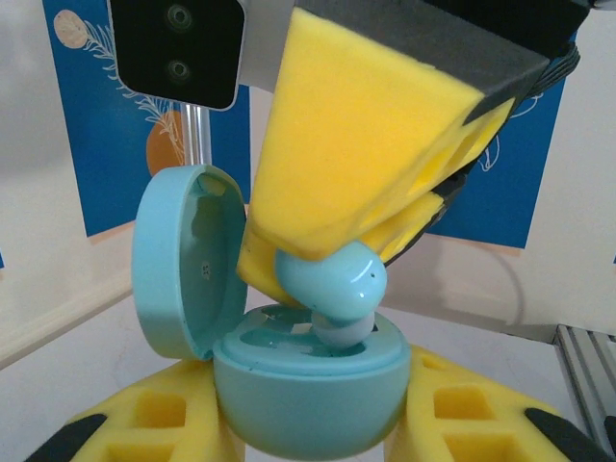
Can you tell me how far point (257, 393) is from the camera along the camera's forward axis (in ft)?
0.20

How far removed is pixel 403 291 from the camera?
740mm

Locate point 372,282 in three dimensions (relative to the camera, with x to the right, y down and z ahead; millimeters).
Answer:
(11, 9, 63)

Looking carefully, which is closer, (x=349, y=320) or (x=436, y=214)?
(x=349, y=320)

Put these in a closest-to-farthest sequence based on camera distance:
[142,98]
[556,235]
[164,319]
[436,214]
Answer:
1. [164,319]
2. [436,214]
3. [556,235]
4. [142,98]

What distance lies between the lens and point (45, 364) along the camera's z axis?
0.51 metres

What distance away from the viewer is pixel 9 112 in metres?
0.48

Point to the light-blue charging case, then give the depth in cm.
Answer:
(308, 390), 6.0 cm

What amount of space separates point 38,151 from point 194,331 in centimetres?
58.8

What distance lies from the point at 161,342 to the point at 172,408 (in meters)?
0.01

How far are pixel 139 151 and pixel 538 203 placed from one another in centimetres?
69.1

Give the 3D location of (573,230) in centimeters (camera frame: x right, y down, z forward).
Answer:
(41.9, 0.0, 59.4)

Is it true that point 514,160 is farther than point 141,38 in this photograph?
Yes

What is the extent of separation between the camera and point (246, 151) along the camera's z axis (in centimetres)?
78.6

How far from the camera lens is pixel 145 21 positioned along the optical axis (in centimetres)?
11.8

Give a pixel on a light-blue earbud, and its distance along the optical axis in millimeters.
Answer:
[332, 279], 61 millimeters

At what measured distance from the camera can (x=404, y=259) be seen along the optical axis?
71.8 centimetres

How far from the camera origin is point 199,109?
777 mm

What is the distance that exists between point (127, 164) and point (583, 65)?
0.73 m
